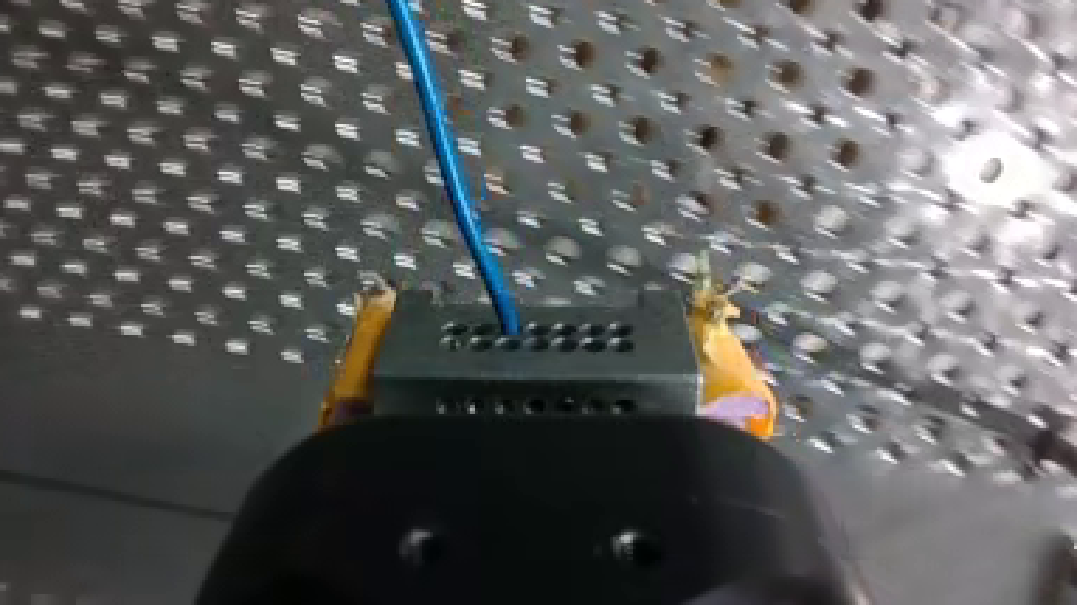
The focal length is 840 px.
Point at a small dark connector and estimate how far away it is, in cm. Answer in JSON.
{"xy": [532, 353], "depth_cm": 11.5}
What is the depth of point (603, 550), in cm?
7.3
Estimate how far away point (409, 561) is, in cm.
7.3
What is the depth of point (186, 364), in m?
0.30
